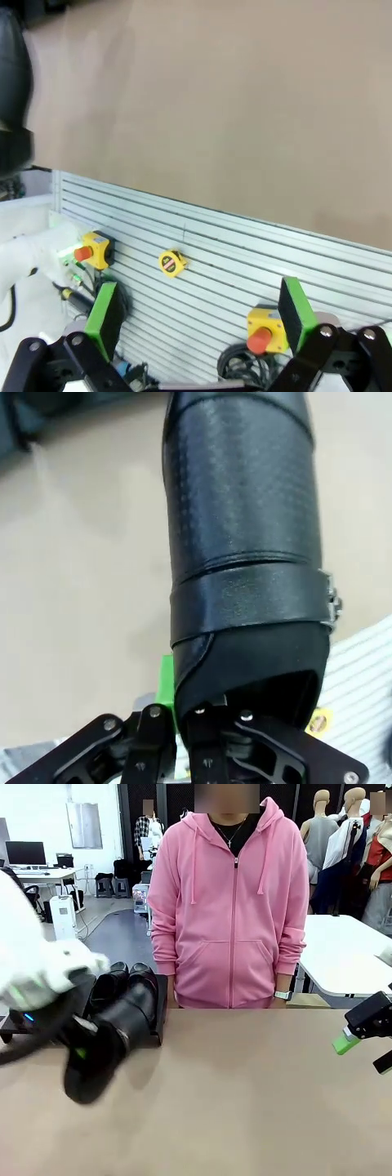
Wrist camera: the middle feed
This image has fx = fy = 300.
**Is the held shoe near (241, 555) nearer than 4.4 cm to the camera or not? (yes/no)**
no

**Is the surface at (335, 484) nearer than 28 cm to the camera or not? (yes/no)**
no

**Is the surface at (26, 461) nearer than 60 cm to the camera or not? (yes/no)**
yes

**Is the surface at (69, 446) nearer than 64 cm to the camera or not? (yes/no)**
yes

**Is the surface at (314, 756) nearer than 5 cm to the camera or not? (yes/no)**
no

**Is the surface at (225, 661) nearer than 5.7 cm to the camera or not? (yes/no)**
no

